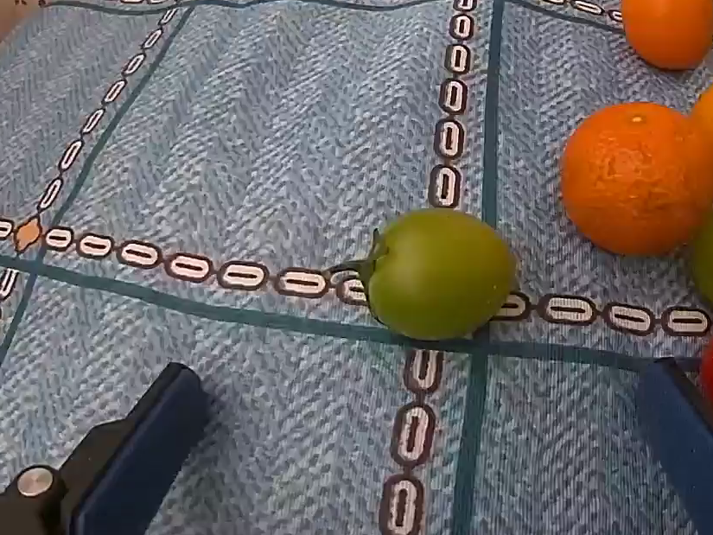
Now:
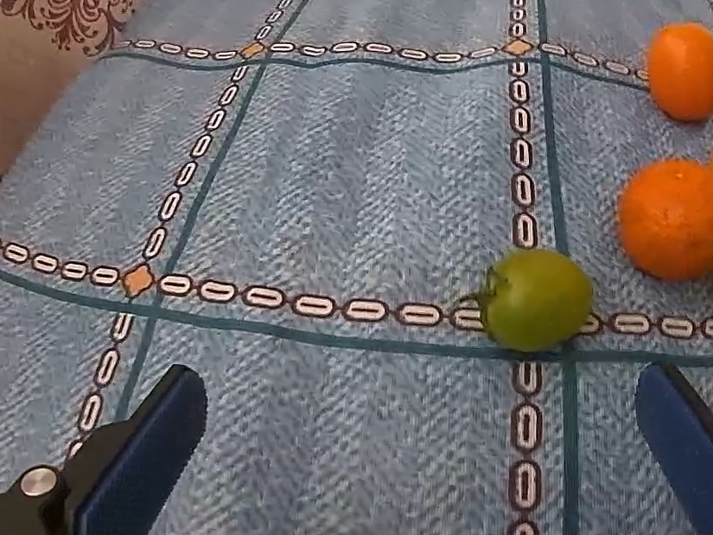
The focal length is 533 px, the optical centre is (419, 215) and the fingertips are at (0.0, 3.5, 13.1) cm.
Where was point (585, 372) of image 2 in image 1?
[499, 370]
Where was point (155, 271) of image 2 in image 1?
[44, 224]
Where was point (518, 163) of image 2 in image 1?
[447, 108]
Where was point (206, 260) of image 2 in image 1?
[91, 212]
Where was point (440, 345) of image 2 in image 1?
[321, 321]
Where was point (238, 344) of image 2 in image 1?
[105, 307]
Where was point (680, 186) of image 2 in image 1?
[638, 132]
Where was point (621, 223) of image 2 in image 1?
[565, 179]
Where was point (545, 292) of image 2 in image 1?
[449, 264]
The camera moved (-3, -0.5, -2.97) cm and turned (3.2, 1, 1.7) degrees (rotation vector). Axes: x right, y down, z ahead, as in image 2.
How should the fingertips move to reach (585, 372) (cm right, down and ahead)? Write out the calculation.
Same point in image 1: (499, 370)
Lens distortion: too large to triangulate
Depth: about 14.1 cm
Right of the camera: about 4.7 cm
Down from the camera: about 4.4 cm
Offset = (right, down, depth) - fingertips = (4.7, 4.4, 14.1) - (0.0, 3.5, 13.1) = (4.7, 0.9, 1.0) cm
Between the fingers? maybe
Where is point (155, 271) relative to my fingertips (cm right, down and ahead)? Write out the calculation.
Same point in image 1: (44, 224)
Lens distortion: too large to triangulate
Depth: about 16.3 cm
Right of the camera: about -8.9 cm
Down from the camera: about 1.9 cm
Offset = (right, down, depth) - fingertips = (-8.9, 1.9, 16.3) - (0.0, 3.5, 13.1) = (-8.9, -1.6, 3.2) cm
Between the fingers? no
